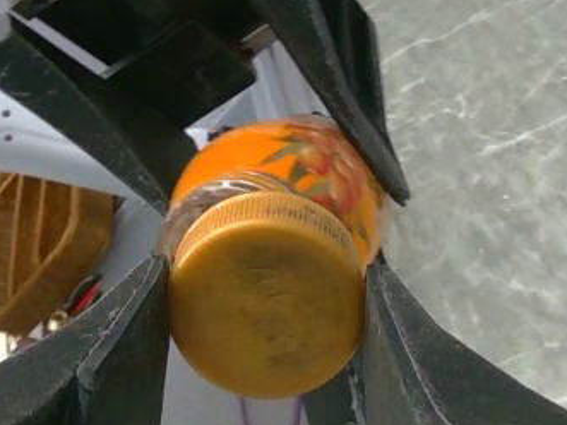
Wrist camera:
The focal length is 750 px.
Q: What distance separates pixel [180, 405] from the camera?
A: Around 77.6 centimetres.
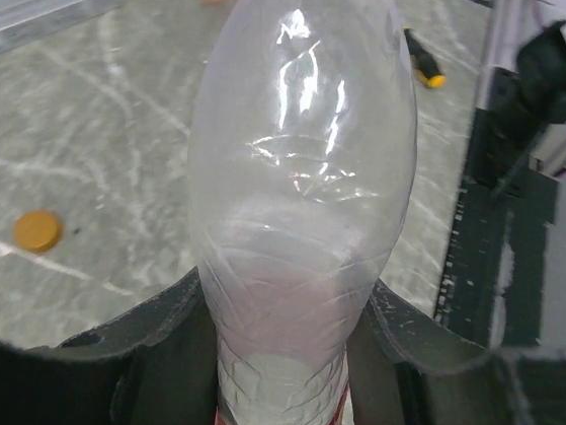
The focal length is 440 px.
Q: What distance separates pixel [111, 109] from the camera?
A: Around 50.1 centimetres.
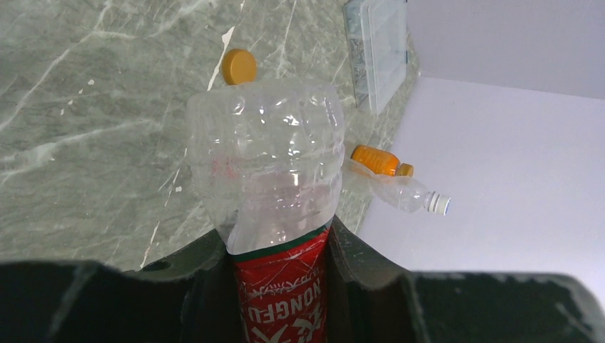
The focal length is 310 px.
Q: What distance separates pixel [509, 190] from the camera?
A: Around 71.5 centimetres.
